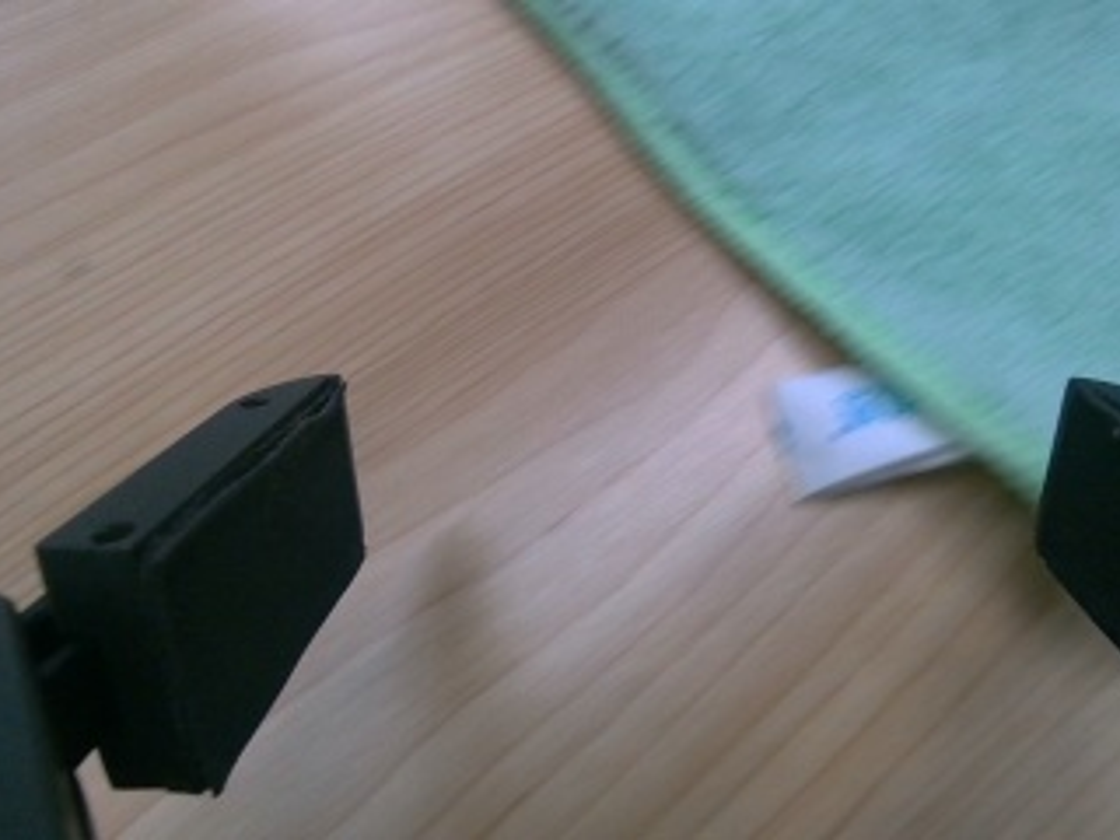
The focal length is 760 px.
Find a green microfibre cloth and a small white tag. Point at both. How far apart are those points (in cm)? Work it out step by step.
Green microfibre cloth: at (1051, 190), depth ≈ 14.3 cm
Small white tag: at (859, 442), depth ≈ 12.3 cm
Gap in the image plane ≈ 6.3 cm
Depth gap = 14.3 − 12.3 = 2.0 cm
Total distance = √(gap in the image plane² + depth gap²) = √(6.3² + 2.0²) = 6.6 cm
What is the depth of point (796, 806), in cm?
10.3
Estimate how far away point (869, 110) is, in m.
0.152
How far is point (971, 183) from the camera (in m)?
0.144
